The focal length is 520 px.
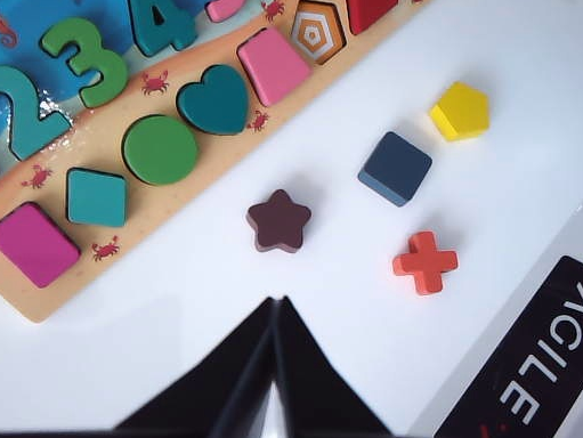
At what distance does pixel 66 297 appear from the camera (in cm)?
23.7

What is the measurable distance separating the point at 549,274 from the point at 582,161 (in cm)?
8.3

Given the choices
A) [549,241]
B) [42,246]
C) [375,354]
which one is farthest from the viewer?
[549,241]

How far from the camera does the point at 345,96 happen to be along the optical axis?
0.302 meters

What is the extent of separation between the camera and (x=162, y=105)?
255 millimetres

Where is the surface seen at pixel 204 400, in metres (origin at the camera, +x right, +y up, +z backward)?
(-0.012, -0.026, -0.073)

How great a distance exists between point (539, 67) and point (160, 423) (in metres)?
0.354

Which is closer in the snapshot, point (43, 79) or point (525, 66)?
point (43, 79)

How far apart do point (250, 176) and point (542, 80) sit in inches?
8.26

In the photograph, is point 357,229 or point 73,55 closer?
point 73,55

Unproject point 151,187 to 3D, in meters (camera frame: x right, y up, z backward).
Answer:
(-0.068, 0.015, -0.254)

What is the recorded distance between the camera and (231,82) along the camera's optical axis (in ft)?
0.868

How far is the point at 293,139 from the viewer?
28.7cm

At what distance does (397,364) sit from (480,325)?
5.5 centimetres

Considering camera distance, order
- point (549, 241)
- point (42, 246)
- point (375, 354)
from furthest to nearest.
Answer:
point (549, 241) → point (375, 354) → point (42, 246)

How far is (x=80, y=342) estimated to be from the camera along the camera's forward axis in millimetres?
236

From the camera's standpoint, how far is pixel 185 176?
0.834 ft

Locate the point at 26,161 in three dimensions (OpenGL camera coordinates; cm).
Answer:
(-11.5, 2.5, -23.1)

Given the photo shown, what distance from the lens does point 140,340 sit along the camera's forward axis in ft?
0.794

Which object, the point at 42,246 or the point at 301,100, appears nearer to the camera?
the point at 42,246

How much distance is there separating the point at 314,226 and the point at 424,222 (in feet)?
0.215

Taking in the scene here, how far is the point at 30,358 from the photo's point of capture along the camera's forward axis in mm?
230

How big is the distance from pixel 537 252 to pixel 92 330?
0.809 feet
